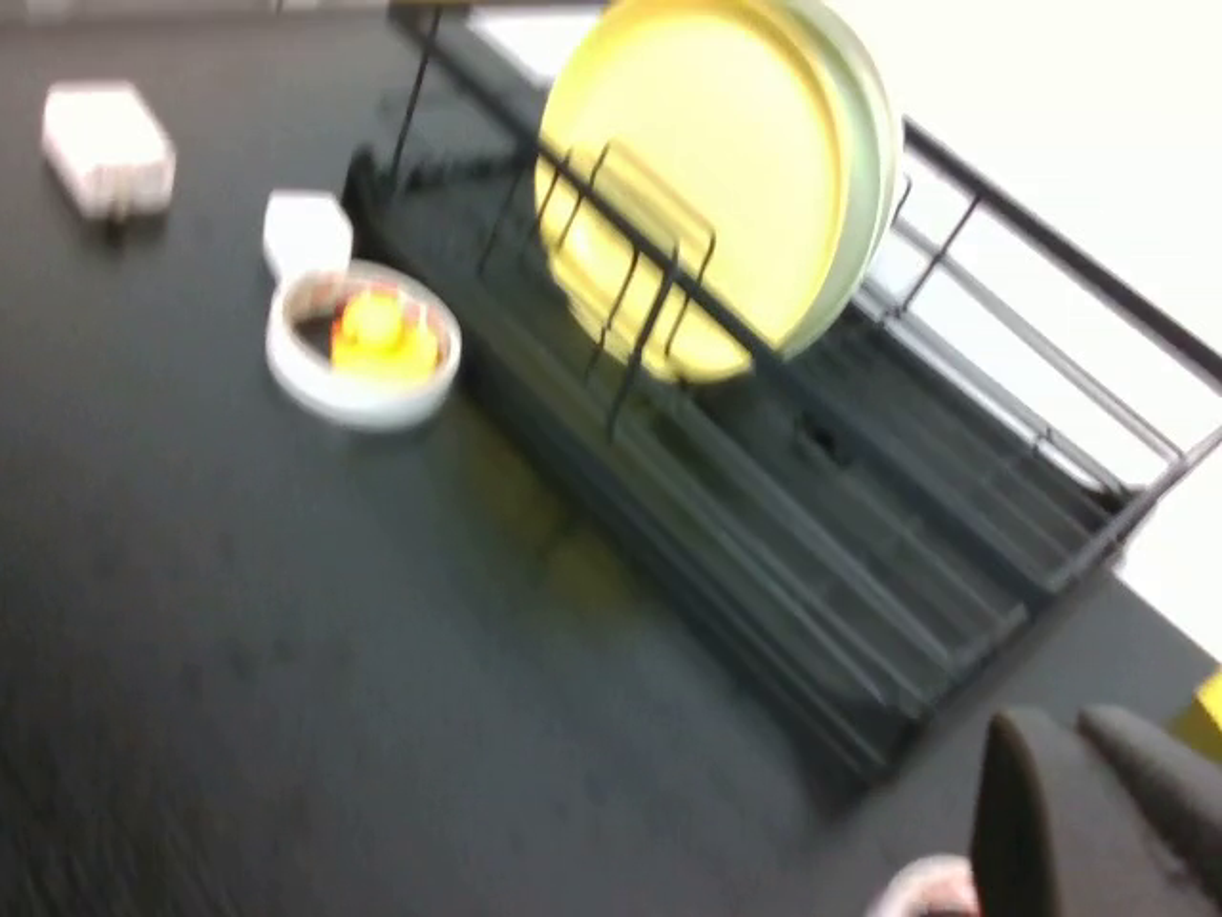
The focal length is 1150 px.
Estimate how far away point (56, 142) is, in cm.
56.5
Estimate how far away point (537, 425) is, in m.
0.58
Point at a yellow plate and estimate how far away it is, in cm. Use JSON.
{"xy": [697, 106], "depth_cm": 60.3}
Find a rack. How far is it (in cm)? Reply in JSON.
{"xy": [860, 514], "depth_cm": 61.1}
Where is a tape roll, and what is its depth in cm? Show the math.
Pixel: (371, 405)
Opposite edges: (269, 315), (454, 376)
Size in pixels = sqrt((454 - 269)**2 + (376 - 315)**2) = 195 px
True size ~ 9.0 cm
Depth = focal length * true size / size in pixels = 1150 * 9.0 / 195 = 53.1 cm
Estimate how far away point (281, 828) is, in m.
0.39
